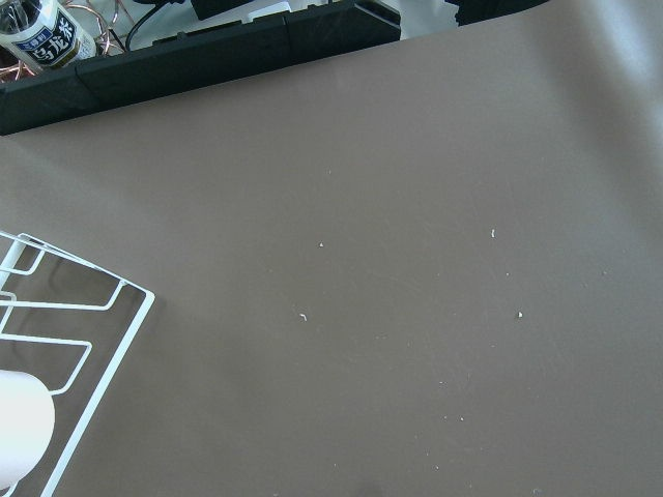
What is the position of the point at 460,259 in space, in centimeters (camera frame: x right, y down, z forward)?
(10.8, 0.7, 40.7)

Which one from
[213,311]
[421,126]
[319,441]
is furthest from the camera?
[421,126]

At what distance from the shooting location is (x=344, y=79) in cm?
45.1

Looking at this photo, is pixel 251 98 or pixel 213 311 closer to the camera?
pixel 213 311

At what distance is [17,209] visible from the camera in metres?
0.432

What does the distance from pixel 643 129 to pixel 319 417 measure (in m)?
0.379

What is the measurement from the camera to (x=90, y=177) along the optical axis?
437 millimetres

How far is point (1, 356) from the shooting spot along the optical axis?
402mm

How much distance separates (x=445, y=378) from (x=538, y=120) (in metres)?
0.244

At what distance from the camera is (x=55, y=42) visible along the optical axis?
41.0 cm

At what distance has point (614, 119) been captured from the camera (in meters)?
0.432

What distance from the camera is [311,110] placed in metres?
0.444

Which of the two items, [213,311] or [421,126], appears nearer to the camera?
[213,311]

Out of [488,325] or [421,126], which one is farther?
[421,126]

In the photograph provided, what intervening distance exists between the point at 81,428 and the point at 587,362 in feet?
1.338

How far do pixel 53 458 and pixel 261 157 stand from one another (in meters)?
0.299

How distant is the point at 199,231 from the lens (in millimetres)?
421

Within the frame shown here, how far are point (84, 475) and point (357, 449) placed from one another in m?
0.216

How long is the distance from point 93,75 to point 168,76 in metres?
0.061

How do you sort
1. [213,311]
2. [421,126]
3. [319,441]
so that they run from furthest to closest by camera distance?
1. [421,126]
2. [213,311]
3. [319,441]

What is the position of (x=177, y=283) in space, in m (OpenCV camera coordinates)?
(-0.132, 0.027, 0.411)

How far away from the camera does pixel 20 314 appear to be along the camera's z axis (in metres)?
0.409

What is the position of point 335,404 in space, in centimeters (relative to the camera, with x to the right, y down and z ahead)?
(0.2, 12.2, 38.4)
